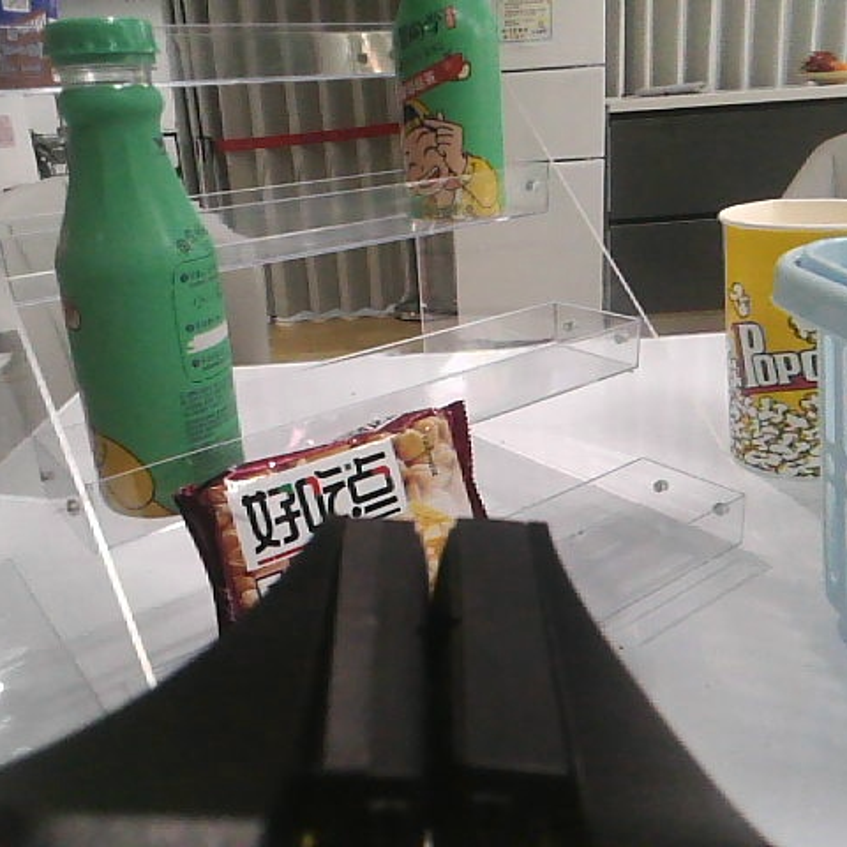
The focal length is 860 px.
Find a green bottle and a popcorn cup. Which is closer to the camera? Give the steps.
Green bottle: at (138, 263), depth ~ 34.6 cm
Popcorn cup: at (773, 352), depth ~ 57.2 cm
Depths: 34.6 < 57.2
Answer: green bottle
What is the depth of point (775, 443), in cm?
59.4
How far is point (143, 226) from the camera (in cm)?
34.7
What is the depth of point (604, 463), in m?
0.644
